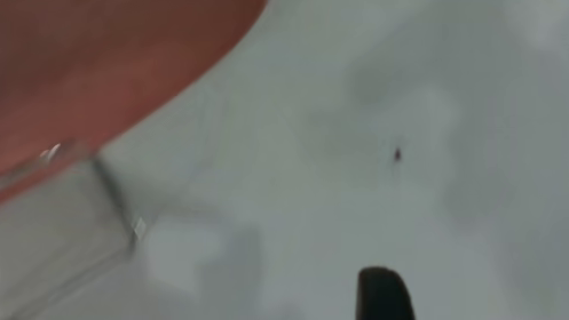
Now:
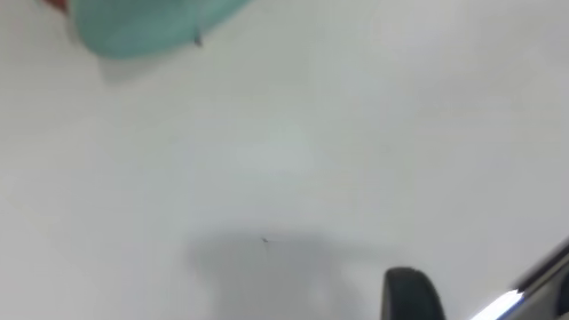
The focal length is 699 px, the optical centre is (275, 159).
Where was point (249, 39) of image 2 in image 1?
out of view
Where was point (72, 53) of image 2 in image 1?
out of view
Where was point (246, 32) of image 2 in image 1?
[46, 309]
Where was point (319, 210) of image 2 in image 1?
out of view
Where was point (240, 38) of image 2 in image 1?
[34, 317]
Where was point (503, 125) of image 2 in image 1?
out of view
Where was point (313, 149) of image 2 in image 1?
out of view
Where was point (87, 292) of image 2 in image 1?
out of view
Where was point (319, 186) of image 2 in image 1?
out of view
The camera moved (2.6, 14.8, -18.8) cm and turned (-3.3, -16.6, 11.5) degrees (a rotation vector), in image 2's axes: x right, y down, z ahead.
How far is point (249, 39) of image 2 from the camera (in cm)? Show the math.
Match in image 1: out of view, so can't triangulate
Depth ≈ 50.8 cm
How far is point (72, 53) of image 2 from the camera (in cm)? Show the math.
Match in image 1: out of view, so can't triangulate
Depth ≈ 50.4 cm
